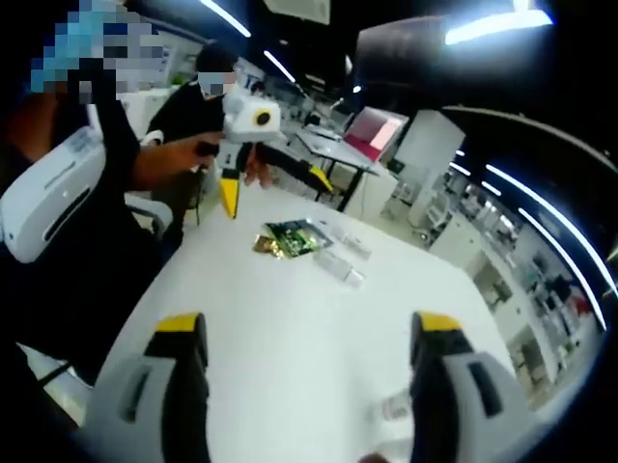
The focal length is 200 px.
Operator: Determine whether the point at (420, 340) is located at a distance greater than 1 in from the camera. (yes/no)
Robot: Yes.
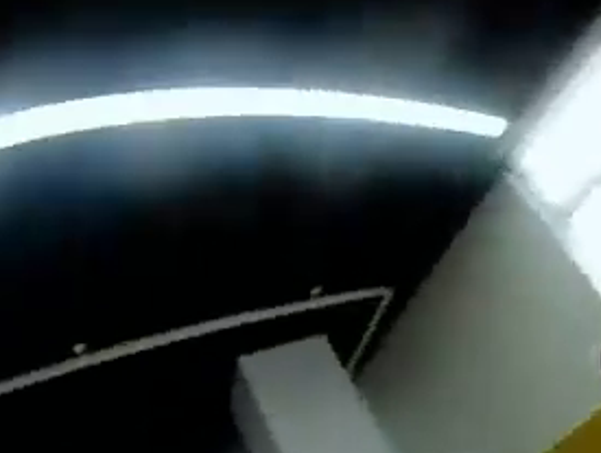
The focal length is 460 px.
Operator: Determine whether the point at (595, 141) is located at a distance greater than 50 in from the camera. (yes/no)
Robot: Yes.
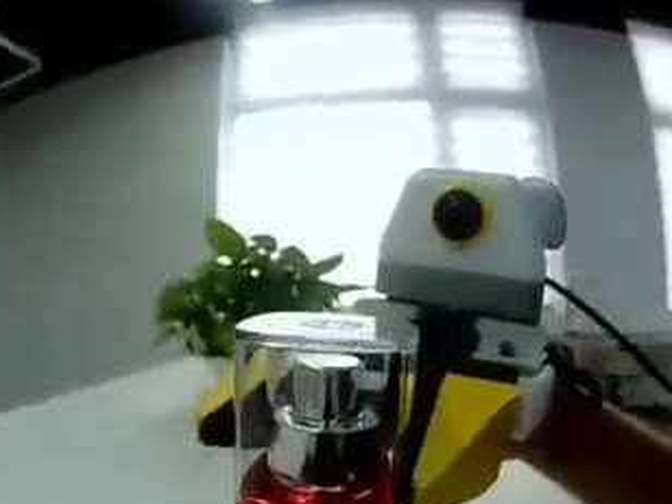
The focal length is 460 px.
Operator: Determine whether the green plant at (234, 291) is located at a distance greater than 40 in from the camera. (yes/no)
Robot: No.
